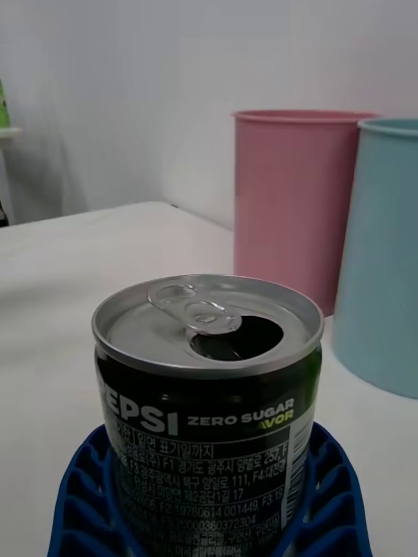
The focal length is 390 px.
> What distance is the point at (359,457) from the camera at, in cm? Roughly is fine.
29 cm
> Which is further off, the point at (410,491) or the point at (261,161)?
The point at (261,161)
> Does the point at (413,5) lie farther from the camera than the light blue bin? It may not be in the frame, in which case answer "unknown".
Yep
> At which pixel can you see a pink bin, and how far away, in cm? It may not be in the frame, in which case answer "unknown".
(293,203), 41 cm
